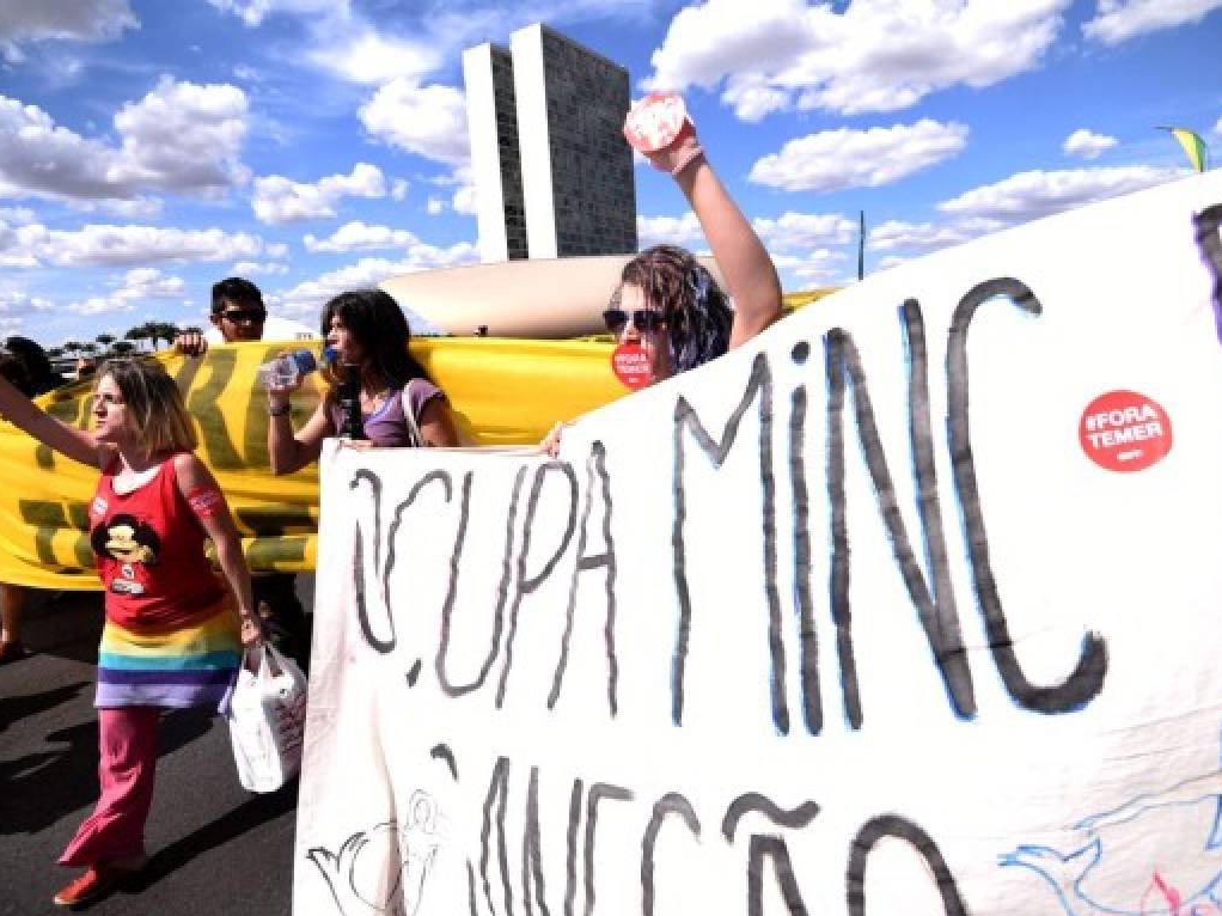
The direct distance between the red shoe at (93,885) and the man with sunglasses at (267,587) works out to 1.1 metres.
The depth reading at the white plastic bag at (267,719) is 2.5 metres.
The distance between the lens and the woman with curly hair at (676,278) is 2.2 metres.
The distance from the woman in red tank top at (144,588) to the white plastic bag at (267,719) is 0.6 metres.
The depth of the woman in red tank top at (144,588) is 2.6 metres.
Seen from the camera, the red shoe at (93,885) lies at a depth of 2.7 metres.
